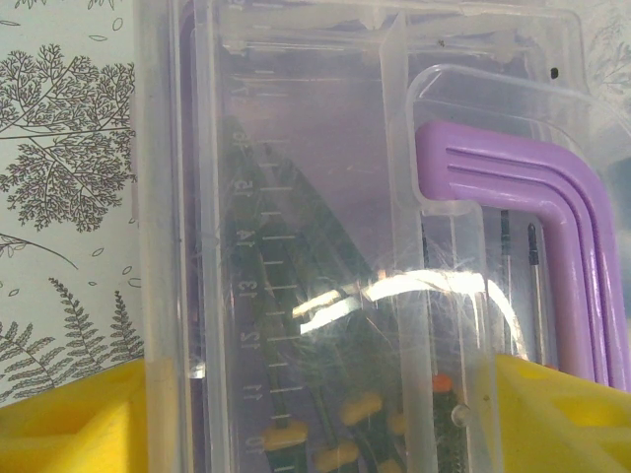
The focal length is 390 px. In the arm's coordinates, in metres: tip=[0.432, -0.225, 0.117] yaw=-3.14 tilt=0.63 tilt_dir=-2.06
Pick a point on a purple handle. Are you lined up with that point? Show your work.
Purple handle: at (503, 171)
Where the gripper would land if lowered vertically: (256, 324)
Error right in the picture ≈ 0.053 m
Error up in the picture ≈ 0.054 m
Picture right, in the arm's axes = (cos(yaw), sin(yaw)) = (cos(-3.14), sin(-3.14)) = (-1.000, -0.002)
Picture up, in the arm's axes = (-sin(yaw), cos(yaw)) = (0.002, -1.000)
Move = error right × picture right + error up × picture up = 0.053 × (-1.000, -0.002) + 0.054 × (0.002, -1.000) = (-0.053, -0.054) m
New position = tip + move = (0.432, -0.225) + (-0.053, -0.054) = (0.379, -0.279) m
Length of the move = √((-0.053)² + (-0.054)²) = 0.076 m
Lined up (within 0.02 m)? 0.076 ≥ 0.02, so no
